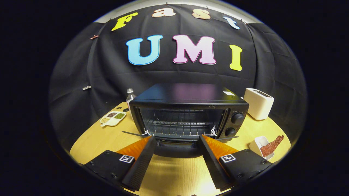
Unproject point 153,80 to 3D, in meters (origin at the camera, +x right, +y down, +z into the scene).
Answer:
(-0.198, -0.201, 0.692)

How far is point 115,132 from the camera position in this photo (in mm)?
324

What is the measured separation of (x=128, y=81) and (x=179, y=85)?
0.53 m

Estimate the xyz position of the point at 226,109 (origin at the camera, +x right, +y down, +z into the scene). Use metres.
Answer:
(0.122, 0.022, 0.197)

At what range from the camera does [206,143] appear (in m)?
0.11

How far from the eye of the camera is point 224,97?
23.0 cm

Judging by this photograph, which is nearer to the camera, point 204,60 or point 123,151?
point 123,151

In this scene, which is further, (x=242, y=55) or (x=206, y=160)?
(x=242, y=55)

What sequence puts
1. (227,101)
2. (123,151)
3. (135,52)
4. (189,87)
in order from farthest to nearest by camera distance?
(135,52) → (189,87) → (227,101) → (123,151)

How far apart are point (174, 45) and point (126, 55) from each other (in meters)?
0.41

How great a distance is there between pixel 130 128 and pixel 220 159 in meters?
0.41

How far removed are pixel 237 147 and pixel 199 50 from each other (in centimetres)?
77.2

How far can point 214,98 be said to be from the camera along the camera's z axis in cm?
22.6

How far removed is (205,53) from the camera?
1.994 feet

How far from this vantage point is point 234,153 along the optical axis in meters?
0.07

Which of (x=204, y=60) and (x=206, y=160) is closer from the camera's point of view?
(x=206, y=160)

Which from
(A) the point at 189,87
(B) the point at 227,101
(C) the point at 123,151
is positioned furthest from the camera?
(A) the point at 189,87

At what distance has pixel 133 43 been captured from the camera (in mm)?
527

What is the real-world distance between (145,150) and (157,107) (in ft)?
0.41

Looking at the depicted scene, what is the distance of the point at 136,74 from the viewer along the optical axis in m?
0.66

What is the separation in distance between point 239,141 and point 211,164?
11.87 inches

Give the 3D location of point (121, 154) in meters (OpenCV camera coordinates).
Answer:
(-0.062, 0.067, 0.066)

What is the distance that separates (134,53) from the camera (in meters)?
0.57
